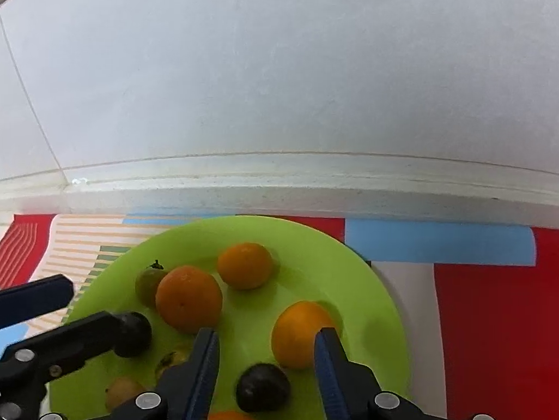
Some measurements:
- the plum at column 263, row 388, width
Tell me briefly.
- About 2.7 cm across.
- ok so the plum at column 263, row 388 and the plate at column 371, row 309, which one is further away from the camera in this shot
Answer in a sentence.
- The more distant is the plate.
